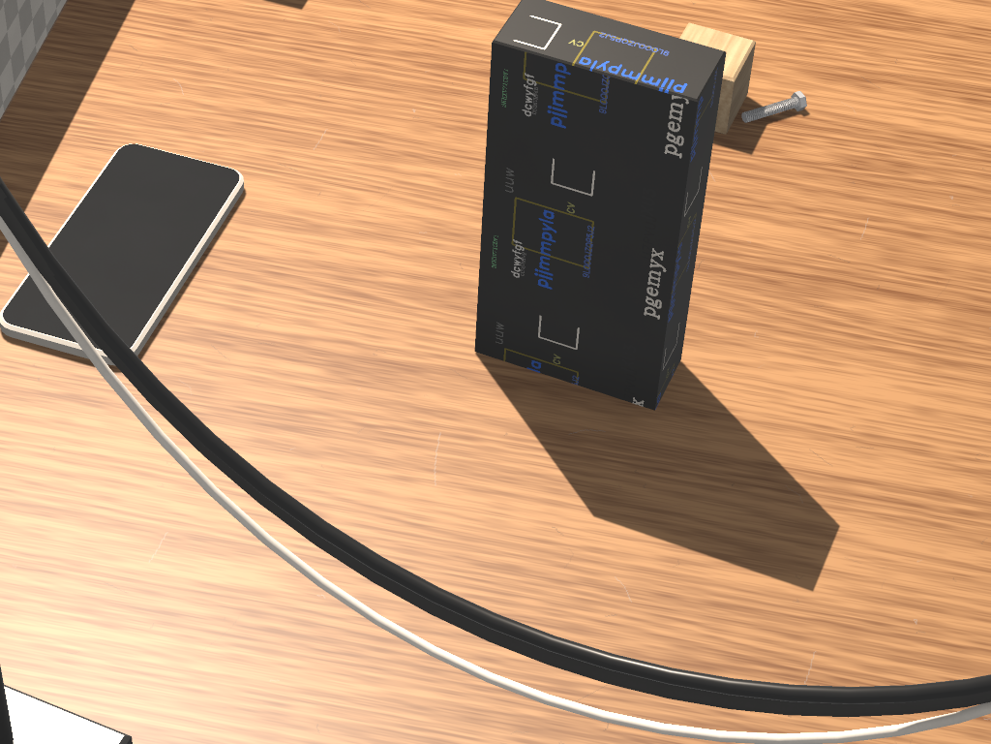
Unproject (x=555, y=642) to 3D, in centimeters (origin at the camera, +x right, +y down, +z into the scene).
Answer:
(1.9, 8.4, 71.0)

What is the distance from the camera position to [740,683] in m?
0.69

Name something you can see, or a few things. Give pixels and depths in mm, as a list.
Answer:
- bolt [776,108]: 1224 mm

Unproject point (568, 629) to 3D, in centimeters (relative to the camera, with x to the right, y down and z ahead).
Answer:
(3.1, 11.0, 97.7)

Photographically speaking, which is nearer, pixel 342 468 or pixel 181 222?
pixel 342 468

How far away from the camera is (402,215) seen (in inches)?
45.63

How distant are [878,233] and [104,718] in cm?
47.6

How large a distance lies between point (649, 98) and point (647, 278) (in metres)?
0.10

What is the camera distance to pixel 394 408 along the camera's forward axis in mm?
1064

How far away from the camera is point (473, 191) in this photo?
117.5cm

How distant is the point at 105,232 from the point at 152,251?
28 millimetres

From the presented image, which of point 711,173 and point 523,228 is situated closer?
point 523,228

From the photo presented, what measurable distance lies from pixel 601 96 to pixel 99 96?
36.5 cm

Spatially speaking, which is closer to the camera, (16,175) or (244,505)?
(244,505)

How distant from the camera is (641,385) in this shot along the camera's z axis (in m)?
1.06

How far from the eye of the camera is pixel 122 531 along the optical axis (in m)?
1.00

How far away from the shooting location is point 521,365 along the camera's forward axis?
108.5 cm

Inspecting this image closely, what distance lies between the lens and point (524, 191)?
1010 mm
